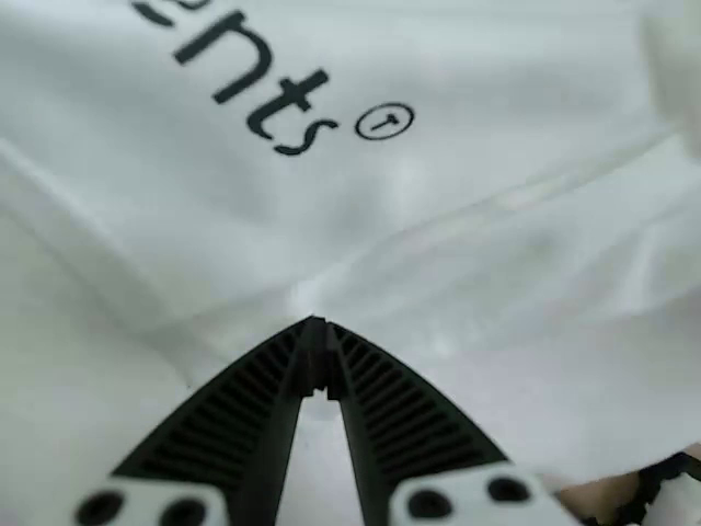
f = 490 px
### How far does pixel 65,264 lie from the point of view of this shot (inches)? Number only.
5.2

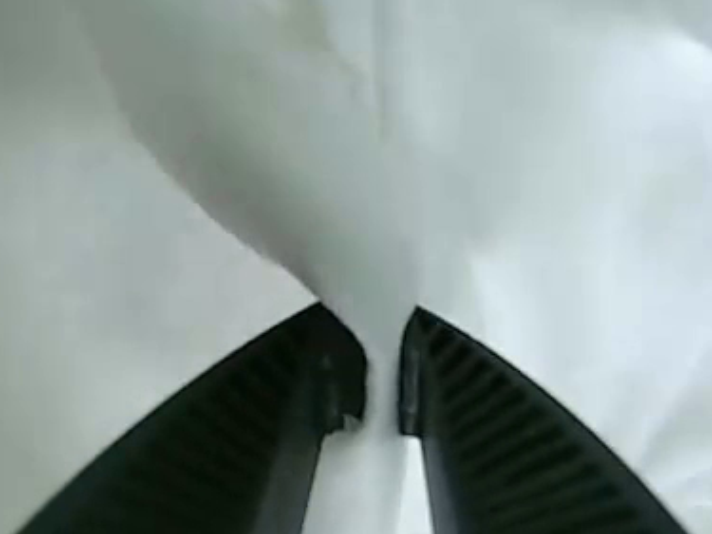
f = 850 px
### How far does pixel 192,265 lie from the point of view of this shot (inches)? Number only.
6.6

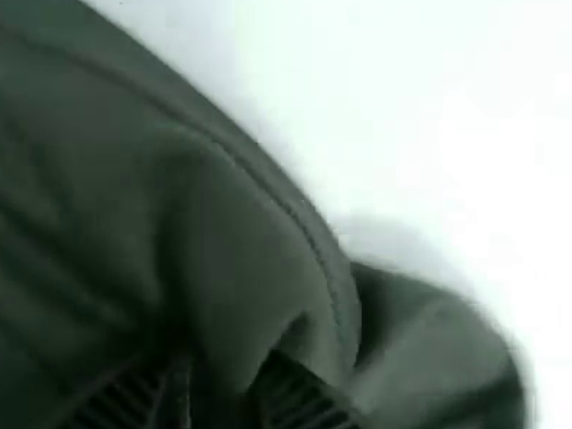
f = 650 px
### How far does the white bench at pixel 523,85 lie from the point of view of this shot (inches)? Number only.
5.7

